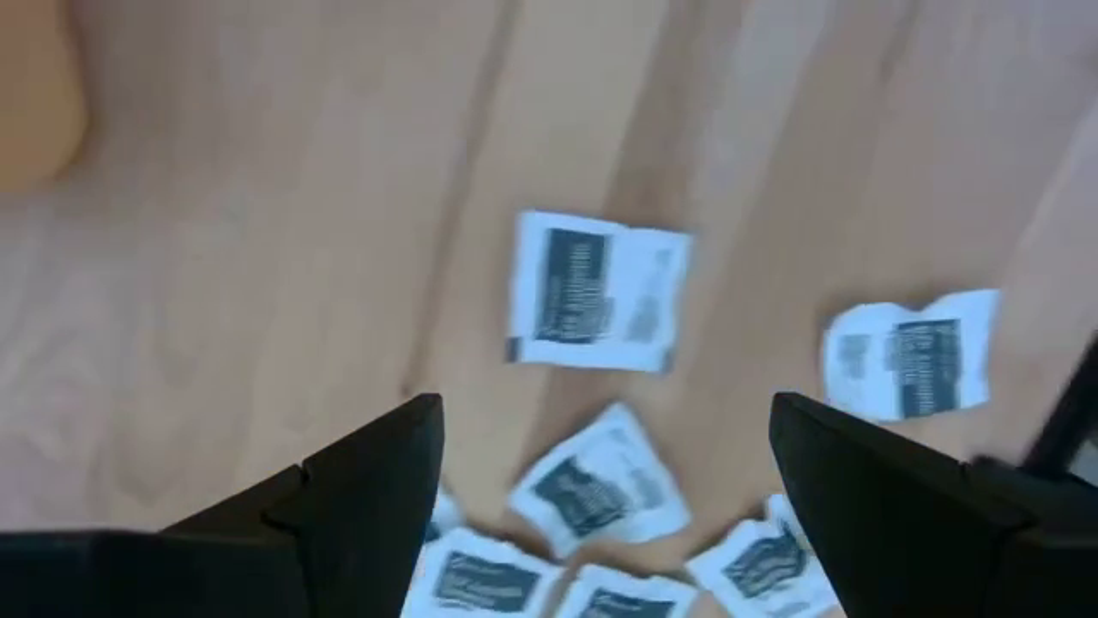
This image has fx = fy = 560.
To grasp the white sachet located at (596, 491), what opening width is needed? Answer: That'd be about 5 cm.
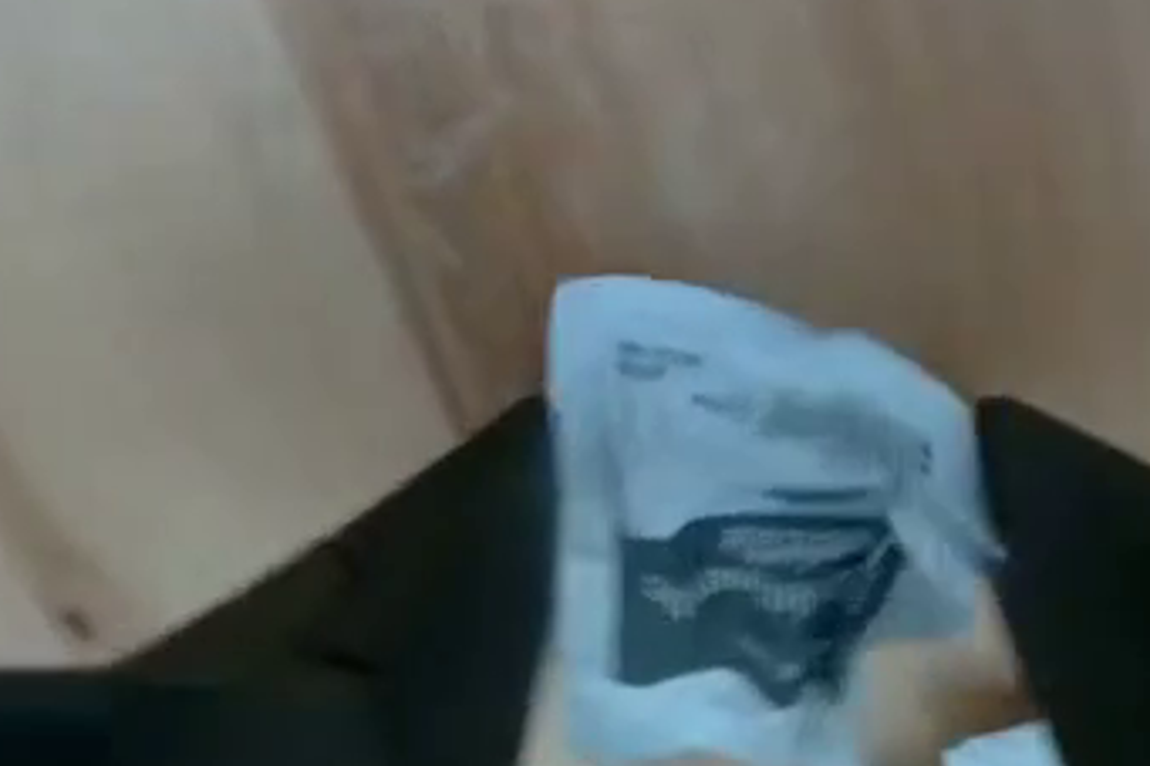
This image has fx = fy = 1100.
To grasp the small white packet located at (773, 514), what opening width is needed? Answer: That'd be about 4 cm.
